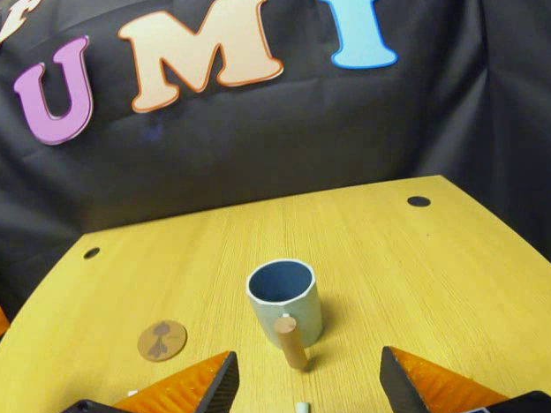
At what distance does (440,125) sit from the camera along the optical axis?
2.217ft

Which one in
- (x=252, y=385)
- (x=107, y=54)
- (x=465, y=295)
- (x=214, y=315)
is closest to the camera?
(x=252, y=385)

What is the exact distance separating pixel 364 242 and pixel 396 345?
9.16 inches

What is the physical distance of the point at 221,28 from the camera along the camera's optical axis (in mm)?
537

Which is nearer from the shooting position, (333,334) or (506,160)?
(333,334)

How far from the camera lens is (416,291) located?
337 mm

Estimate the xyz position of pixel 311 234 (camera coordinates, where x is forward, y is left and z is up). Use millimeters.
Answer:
(530, -67, -59)

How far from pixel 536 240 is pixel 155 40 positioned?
116.0 cm

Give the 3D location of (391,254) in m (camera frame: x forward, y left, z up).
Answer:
(0.424, -0.186, -0.086)

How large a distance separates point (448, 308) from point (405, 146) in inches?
21.02

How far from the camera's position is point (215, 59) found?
0.573m

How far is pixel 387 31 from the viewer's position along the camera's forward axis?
55.2 cm

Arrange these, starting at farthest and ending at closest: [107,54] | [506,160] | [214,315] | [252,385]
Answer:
[506,160] > [107,54] > [214,315] > [252,385]

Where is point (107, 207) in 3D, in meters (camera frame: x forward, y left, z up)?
(0.713, 0.483, 0.009)

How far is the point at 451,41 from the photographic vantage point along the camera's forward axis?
21.91 inches

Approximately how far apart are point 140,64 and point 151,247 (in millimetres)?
502

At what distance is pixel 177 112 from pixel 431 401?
712 millimetres

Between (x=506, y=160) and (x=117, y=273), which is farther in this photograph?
(x=506, y=160)

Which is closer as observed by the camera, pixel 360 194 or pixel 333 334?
pixel 333 334

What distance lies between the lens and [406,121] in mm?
660

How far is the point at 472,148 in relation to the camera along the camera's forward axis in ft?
2.218

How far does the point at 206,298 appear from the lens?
16.43 inches

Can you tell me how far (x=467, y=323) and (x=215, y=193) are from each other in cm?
63.2
